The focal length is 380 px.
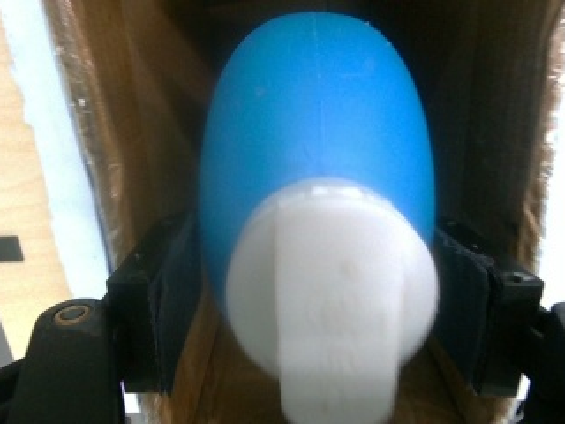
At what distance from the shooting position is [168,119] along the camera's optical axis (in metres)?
0.128

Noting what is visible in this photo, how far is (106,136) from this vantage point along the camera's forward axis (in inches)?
3.40

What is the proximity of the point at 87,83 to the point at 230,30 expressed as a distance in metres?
0.152

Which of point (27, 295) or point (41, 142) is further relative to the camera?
point (27, 295)

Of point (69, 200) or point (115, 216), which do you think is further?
point (69, 200)

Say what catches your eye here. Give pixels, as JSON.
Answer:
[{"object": "white cap", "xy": [334, 285]}, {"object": "blue bottle", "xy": [316, 133]}]

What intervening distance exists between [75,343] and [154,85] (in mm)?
85

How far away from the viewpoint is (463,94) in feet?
0.359

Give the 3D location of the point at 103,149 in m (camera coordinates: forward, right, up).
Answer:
(0.086, -0.041, 0.014)

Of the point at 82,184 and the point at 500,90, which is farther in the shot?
the point at 82,184

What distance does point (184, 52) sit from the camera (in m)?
0.151

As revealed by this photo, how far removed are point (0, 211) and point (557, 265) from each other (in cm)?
40.1

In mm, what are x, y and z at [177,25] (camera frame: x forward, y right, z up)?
(144, -40, 71)

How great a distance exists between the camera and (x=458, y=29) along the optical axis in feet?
0.372

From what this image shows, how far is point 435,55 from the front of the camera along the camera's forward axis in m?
0.130

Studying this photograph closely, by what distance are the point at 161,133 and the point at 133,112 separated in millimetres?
20

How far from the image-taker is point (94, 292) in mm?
282

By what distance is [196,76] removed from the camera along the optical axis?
0.543 ft
